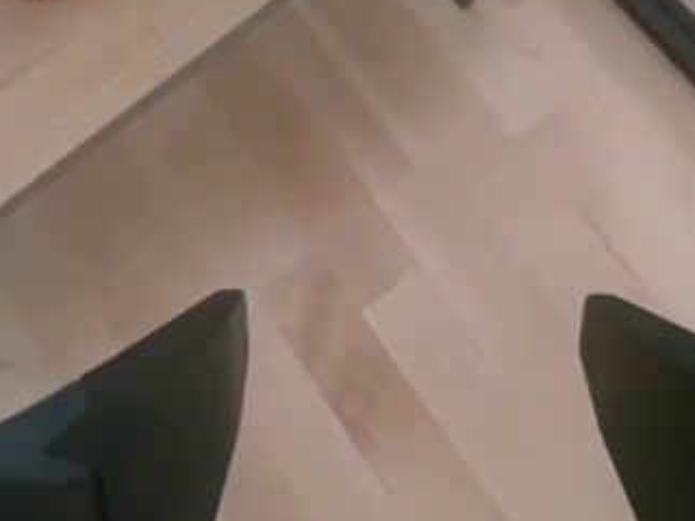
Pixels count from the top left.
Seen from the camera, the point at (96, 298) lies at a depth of 45.8 centimetres.
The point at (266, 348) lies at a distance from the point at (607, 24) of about 28.3 centimetres.
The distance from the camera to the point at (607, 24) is 41.6 centimetres.
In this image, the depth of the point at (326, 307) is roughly 42.9 centimetres.
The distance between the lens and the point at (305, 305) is 43.1 centimetres.
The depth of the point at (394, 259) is 42.5 centimetres.
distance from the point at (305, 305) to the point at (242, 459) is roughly 9.9 centimetres
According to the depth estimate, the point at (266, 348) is 43.3 centimetres from the camera.
